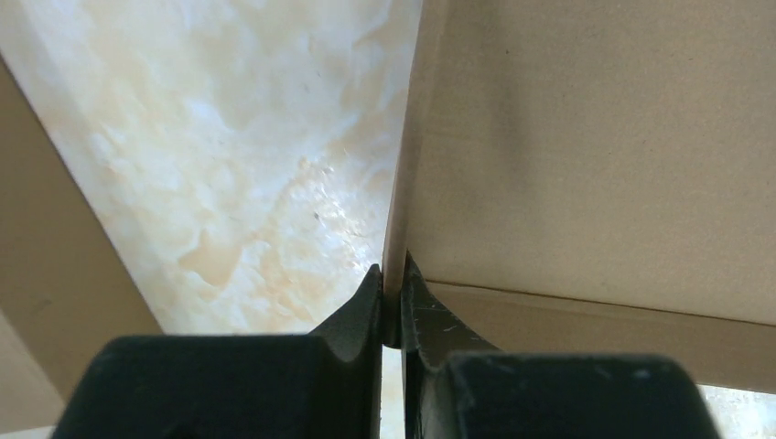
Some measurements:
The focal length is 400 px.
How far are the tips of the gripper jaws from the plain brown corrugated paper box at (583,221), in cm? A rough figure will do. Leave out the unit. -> 7
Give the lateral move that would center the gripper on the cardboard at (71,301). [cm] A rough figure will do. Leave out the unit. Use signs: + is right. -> -16
